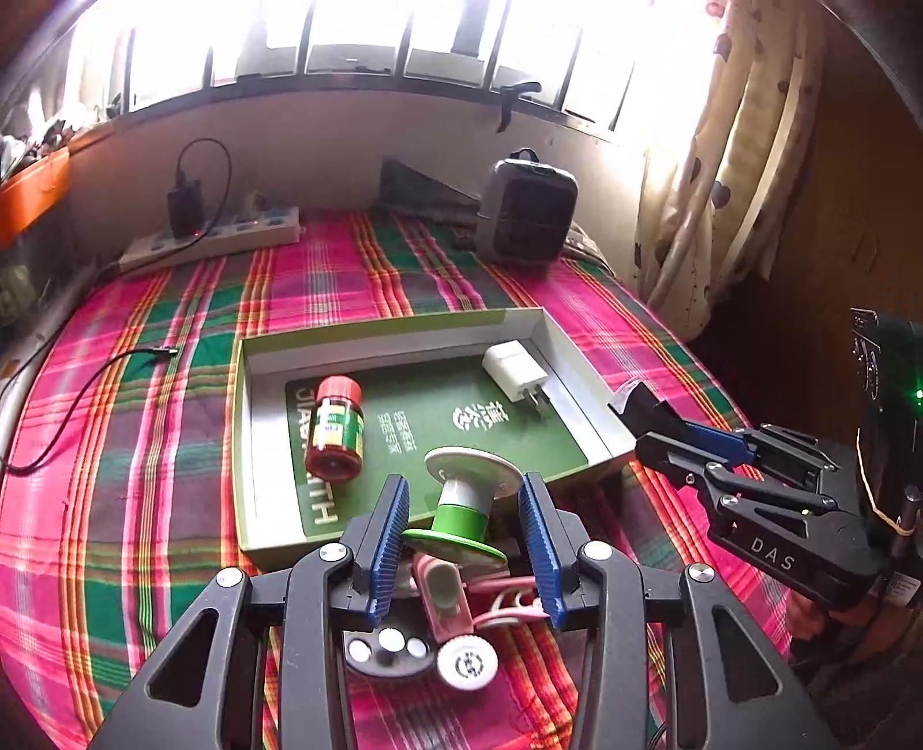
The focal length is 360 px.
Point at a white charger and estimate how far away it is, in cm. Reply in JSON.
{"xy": [507, 363], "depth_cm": 25.6}
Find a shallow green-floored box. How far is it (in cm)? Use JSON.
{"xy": [427, 392], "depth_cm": 24.9}
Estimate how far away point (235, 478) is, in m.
0.138
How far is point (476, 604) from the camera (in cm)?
16.0
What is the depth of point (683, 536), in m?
0.205
